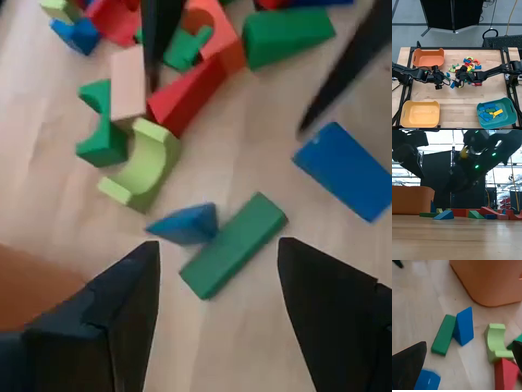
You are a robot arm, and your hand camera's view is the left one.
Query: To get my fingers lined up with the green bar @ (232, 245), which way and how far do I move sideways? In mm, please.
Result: Right: 20 mm.
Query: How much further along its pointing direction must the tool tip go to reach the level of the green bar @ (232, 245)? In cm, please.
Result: 10.4 cm.
